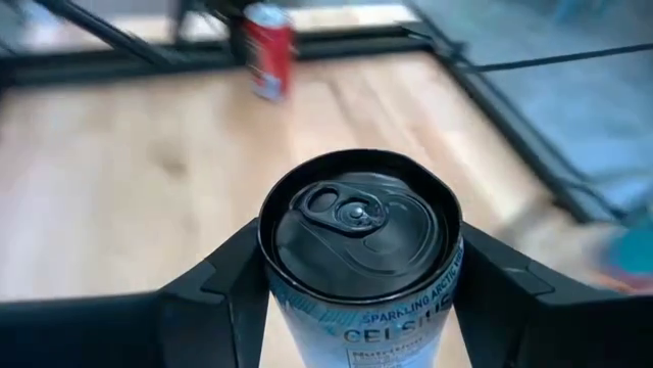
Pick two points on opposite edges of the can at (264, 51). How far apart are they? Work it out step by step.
Actual span ≈ 6.2 cm
Edges: (247, 51), (291, 51)
Span in the image = 291 − 247 = 44 px
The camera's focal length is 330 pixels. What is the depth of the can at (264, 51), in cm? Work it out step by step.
Depth = focal length × actual span / span in the image = 330 × 6.2 / 44 = 46.5 cm
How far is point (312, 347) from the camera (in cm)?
9.8
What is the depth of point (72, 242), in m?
0.358
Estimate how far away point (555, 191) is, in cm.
47.1
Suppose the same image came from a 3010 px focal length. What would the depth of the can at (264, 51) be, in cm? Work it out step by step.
Depth = focal length × actual span / span in the image = 3010 × 6.2 / 44 = 424.1 cm
